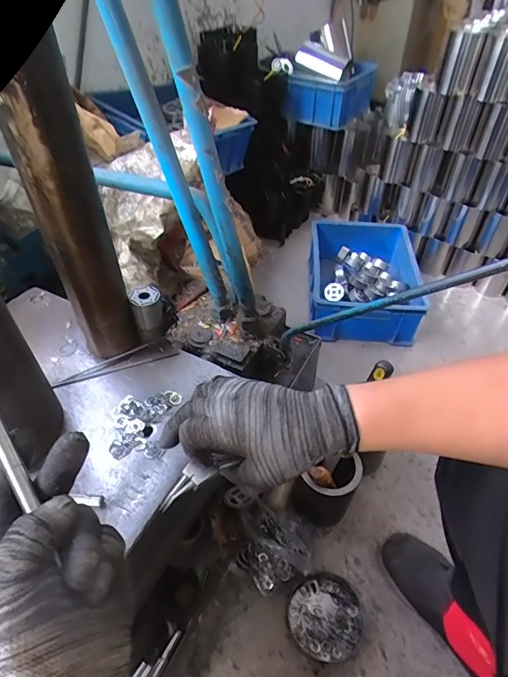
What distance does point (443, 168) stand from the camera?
1.261 metres

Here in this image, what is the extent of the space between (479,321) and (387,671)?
0.907 metres

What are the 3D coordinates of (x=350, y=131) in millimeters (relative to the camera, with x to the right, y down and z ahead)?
(338, -724, 1474)

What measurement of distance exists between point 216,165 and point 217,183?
2.2 cm

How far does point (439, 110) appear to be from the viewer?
116.2cm

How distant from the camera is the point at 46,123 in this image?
0.348 metres

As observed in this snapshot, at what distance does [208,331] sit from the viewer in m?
0.691

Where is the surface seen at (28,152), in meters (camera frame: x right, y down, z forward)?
(-0.190, -0.157, 0.355)

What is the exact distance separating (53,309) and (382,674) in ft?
2.489

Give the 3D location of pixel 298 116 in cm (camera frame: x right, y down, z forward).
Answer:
(15.7, -78.4, 149.1)

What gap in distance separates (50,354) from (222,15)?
1.462m

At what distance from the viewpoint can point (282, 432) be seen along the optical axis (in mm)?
367

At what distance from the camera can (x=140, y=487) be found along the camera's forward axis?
42.3cm

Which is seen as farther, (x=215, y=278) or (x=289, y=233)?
(x=289, y=233)

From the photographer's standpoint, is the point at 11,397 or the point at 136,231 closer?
the point at 11,397

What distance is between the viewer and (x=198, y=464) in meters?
0.377

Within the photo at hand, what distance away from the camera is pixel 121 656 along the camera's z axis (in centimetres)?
23.9

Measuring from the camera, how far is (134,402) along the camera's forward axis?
1.604 feet

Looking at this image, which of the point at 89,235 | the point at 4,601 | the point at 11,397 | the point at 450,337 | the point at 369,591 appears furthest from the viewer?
the point at 450,337

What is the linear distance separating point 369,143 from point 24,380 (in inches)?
60.43

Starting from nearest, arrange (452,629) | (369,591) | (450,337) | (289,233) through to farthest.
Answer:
(452,629) → (369,591) → (450,337) → (289,233)

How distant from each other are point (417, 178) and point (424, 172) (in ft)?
0.080

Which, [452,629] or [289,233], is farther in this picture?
[289,233]
